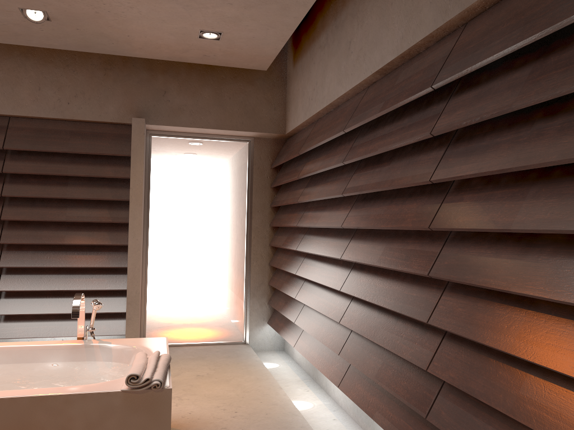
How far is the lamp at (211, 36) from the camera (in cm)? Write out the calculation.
Edges: (198, 34), (221, 36)
Actual size: about 16.1 cm
Size in pixels = sqrt((221 - 198)^2 + (36 - 34)^2) = 23 px
Focal length: about 500 px
Depth = focal length * actual size / size in pixels = 500 * 16.1 / 23 = 350.0 cm
